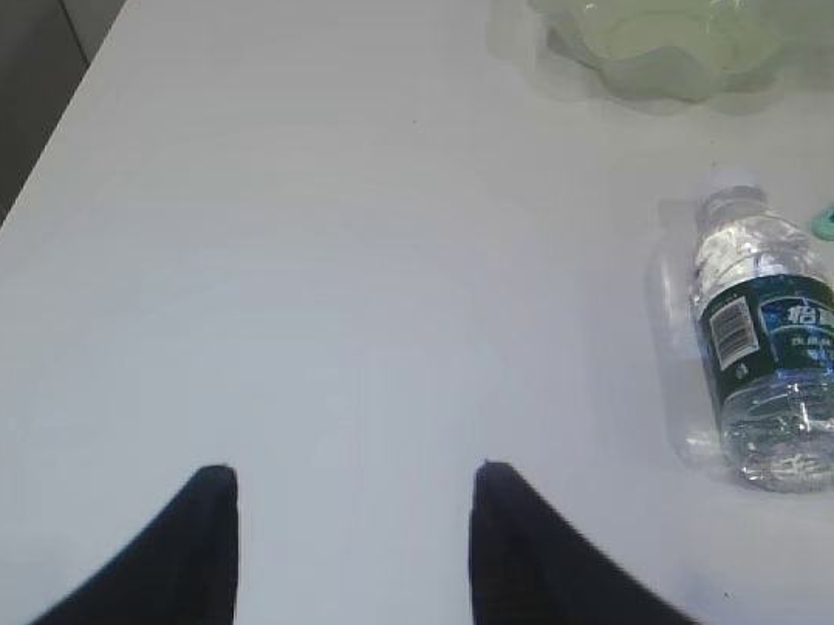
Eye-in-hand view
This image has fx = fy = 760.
Q: The bottle located at (760, 351): nearer than 13 centimeters to the end effector's fingertips? (Y/N)
A: N
